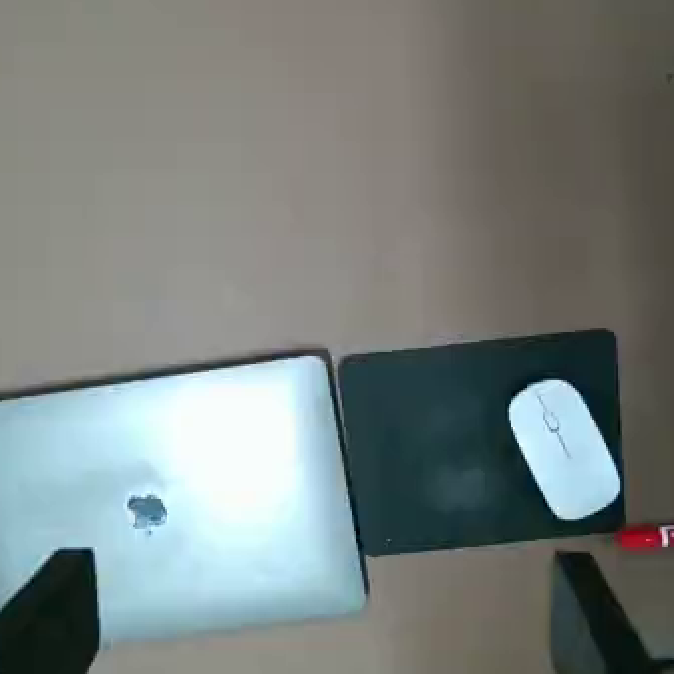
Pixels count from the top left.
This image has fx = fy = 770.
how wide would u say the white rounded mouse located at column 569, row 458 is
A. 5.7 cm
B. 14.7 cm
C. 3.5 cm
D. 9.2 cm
A.
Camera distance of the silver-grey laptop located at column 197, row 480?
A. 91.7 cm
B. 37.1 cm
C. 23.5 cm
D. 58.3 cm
D.
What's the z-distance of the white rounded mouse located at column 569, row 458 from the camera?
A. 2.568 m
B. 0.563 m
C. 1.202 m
B.
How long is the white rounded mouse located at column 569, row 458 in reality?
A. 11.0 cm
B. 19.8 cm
A.
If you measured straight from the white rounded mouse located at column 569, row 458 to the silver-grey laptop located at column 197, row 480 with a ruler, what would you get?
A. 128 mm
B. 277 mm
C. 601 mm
B.
